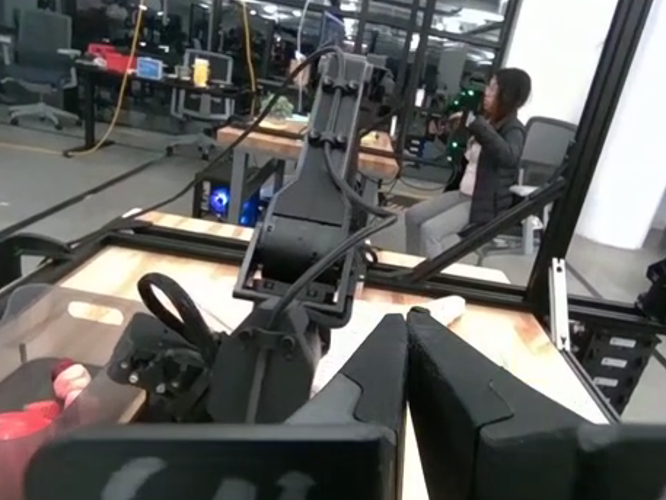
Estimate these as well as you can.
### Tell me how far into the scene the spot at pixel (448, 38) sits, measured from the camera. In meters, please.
approx. 4.33 m

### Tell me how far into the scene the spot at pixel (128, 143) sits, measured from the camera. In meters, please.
approx. 4.61 m

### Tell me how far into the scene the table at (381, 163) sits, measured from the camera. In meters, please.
approx. 1.98 m

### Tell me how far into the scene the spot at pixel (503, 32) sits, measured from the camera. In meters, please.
approx. 4.15 m

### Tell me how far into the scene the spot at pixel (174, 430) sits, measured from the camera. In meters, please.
approx. 0.04 m

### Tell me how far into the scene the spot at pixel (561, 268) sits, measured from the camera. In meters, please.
approx. 0.77 m

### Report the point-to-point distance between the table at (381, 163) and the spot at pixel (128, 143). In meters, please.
approx. 3.46 m

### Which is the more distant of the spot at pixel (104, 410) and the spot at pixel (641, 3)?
the spot at pixel (641, 3)

